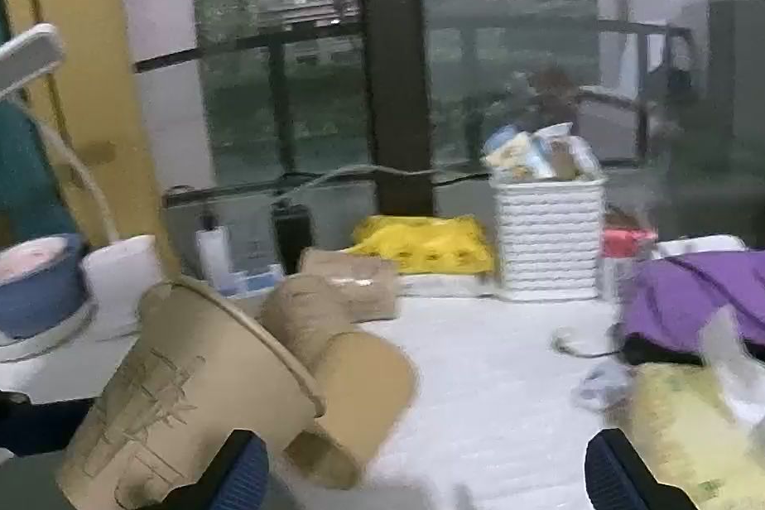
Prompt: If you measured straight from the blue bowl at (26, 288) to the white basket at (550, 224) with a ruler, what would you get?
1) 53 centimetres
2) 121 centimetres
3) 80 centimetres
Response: 1

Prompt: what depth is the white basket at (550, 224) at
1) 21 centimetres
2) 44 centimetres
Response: 2

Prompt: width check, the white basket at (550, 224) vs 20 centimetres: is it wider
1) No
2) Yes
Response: 1

